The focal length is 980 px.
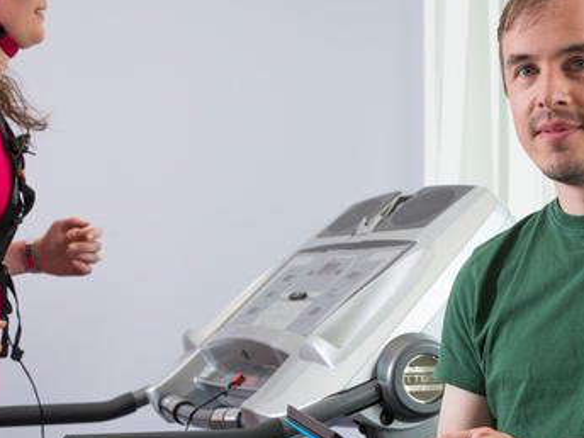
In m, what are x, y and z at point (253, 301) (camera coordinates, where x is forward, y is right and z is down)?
(1.86, -0.07, 0.16)

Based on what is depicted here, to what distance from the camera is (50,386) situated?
2.70 m

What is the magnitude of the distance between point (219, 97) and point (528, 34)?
1781mm

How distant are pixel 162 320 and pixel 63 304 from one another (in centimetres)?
28

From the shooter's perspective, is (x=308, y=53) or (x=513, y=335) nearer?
(x=513, y=335)

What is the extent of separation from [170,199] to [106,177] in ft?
0.64

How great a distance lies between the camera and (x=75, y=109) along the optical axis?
279 centimetres

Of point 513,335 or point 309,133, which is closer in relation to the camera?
point 513,335

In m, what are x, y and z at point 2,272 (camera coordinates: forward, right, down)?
(1.55, -0.46, 0.09)

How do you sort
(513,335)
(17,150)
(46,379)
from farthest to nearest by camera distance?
1. (46,379)
2. (17,150)
3. (513,335)

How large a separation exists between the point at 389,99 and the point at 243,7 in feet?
1.76

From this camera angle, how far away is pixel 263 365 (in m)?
1.75

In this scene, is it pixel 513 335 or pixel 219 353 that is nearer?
pixel 513 335

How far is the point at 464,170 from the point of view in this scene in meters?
2.41

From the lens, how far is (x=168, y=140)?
2.87 meters

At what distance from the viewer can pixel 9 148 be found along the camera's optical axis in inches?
60.9

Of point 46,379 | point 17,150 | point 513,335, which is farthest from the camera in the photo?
point 46,379

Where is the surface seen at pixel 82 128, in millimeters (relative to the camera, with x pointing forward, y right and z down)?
(2791, -591, -255)

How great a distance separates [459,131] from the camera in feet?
7.87

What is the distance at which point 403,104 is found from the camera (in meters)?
3.13

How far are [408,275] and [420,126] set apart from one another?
1.58m

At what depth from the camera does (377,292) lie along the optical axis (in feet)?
5.25

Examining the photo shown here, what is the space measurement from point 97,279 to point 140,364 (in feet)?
0.89
